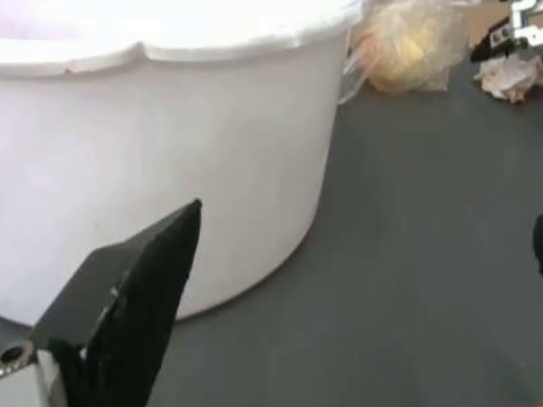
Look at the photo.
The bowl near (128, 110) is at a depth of 5.5 inches.
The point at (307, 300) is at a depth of 8.0 inches.
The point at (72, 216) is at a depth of 6.1 inches.
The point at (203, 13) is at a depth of 12.6 inches.
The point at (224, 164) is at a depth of 6.4 inches.
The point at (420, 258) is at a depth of 8.8 inches.
